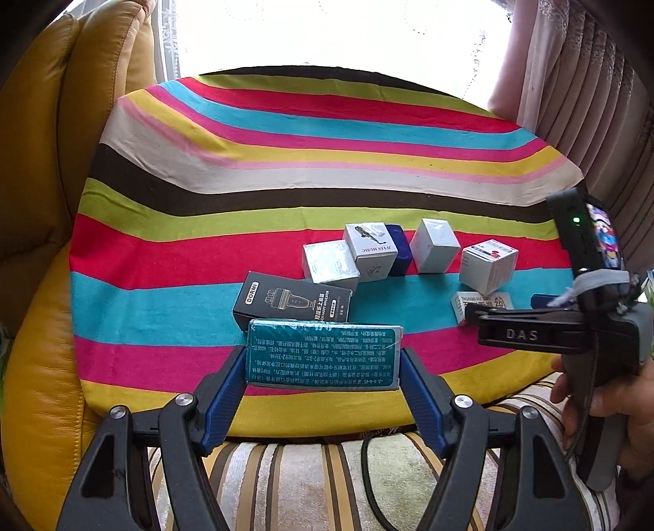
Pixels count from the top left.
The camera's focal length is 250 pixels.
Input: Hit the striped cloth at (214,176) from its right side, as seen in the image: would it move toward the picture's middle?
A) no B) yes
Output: A
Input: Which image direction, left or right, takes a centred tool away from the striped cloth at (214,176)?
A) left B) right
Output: B
